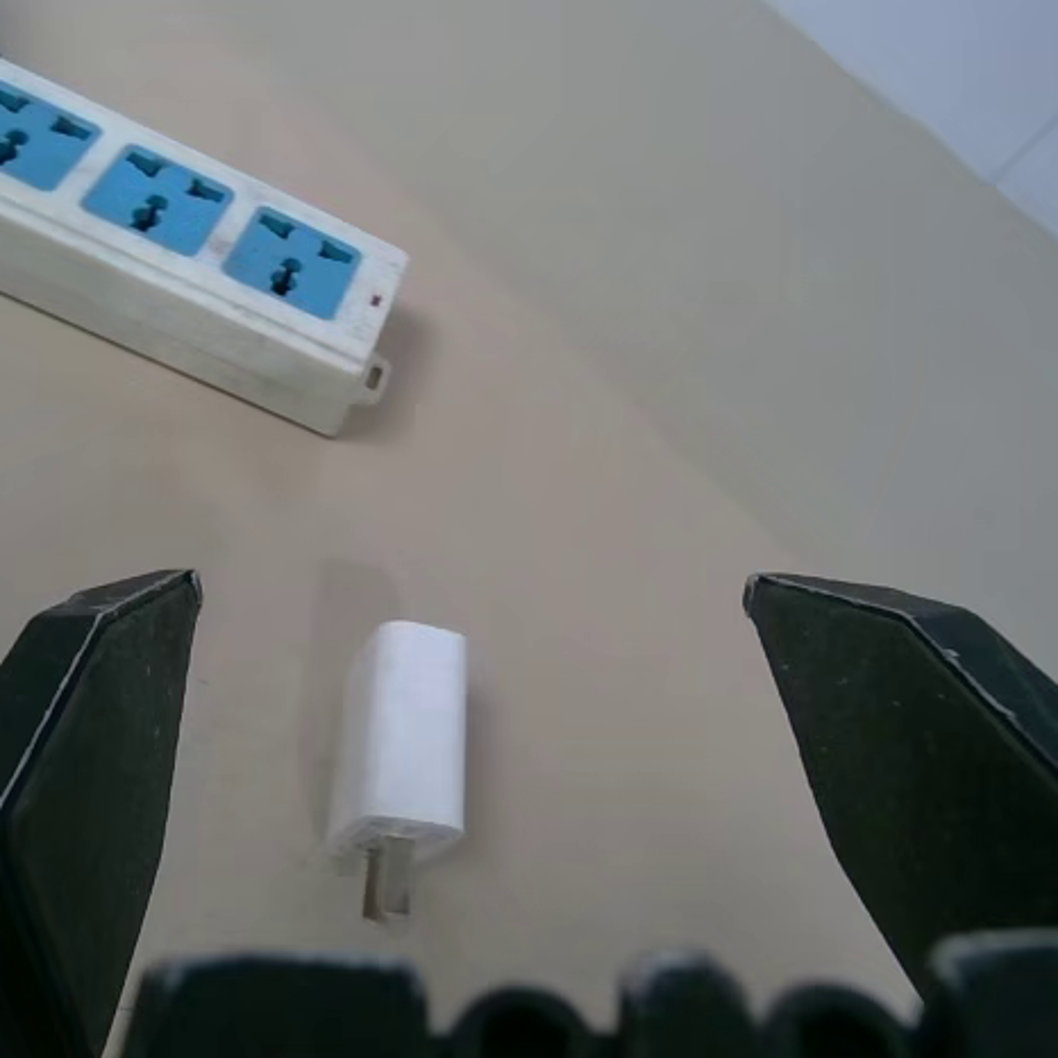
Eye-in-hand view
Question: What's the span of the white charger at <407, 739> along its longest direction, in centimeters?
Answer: 6 cm end to end.

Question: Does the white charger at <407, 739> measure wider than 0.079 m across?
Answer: no

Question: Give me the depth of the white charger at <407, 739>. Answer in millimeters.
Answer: 198 mm or so.

